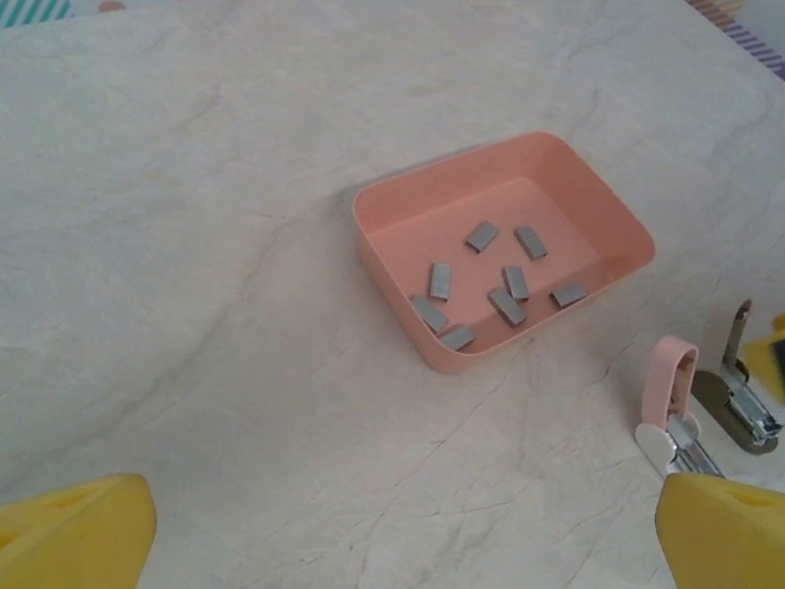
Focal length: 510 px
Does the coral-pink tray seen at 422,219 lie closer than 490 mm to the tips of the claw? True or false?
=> true
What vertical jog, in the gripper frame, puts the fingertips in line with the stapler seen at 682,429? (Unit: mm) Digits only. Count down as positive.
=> 124
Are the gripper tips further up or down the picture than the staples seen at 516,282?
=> down
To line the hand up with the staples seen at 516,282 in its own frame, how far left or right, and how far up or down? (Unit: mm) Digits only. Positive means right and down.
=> [80, 64]
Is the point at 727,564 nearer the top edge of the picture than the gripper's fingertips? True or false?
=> false
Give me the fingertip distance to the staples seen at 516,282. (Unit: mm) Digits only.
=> 276
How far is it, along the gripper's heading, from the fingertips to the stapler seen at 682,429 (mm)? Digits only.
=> 171
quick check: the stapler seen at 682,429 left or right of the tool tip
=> right
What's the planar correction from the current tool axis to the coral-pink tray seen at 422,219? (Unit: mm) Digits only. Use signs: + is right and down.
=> [15, 31]
